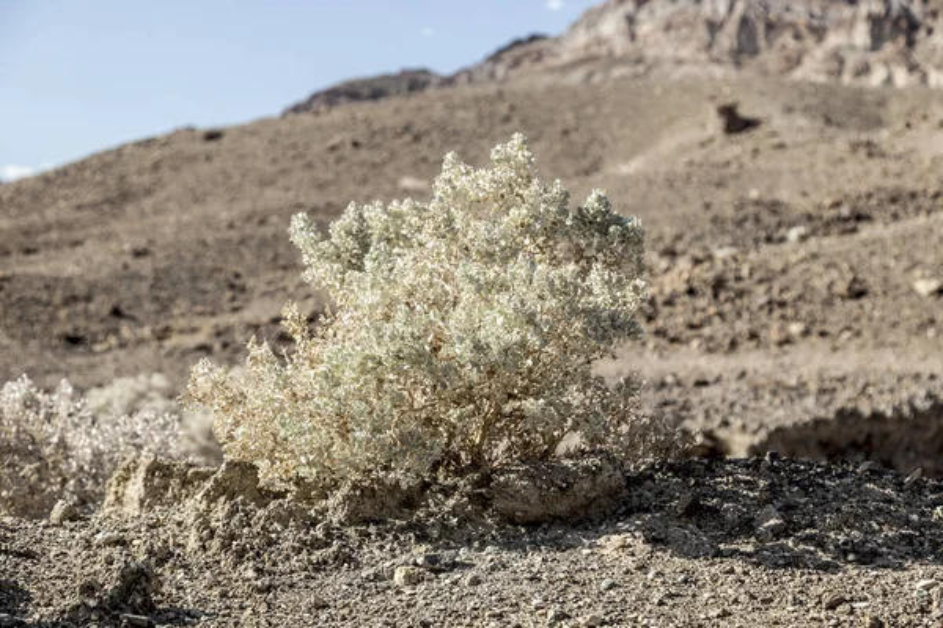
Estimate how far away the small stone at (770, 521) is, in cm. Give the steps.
Opposite edges: (755, 533), (780, 513)
Physical span ≈ 16.5 cm
Span in pixels = √((780 − 755)² + (533 − 513)²) = 32 px
Focal length ≈ 1210 px
Depth = focal length × physical span ÷ span in pixels = 1210 × 16.5 ÷ 32 = 623.9 cm
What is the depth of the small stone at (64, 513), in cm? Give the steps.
Opposite edges: (49, 514), (79, 514)
Physical span ≈ 17.4 cm
Span in pixels = 79 − 49 = 30 px
Depth = focal length × physical span ÷ span in pixels = 1210 × 17.4 ÷ 30 = 701.8 cm
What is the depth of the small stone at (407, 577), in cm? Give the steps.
Opposite edges: (393, 576), (422, 576)
Physical span ≈ 14.2 cm
Span in pixels = 422 − 393 = 29 px
Depth = focal length × physical span ÷ span in pixels = 1210 × 14.2 ÷ 29 = 592.5 cm
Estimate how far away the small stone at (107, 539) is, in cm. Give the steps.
Opposite edges: (93, 540), (125, 538)
Physical span ≈ 17.4 cm
Span in pixels = √((125 − 93)² + (540 − 538)²) = 32 px
Depth = focal length × physical span ÷ span in pixels = 1210 × 17.4 ÷ 32 = 657.9 cm
